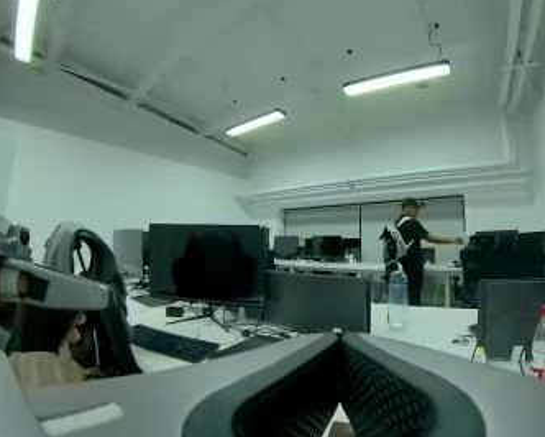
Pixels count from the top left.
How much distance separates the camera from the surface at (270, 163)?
~545.3 centimetres

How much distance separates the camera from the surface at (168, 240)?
~121.8 centimetres

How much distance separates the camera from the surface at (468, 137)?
~271.2 centimetres

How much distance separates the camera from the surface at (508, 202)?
~241.0 centimetres

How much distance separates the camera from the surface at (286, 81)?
~340.6 centimetres

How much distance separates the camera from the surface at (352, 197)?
~416.1 centimetres

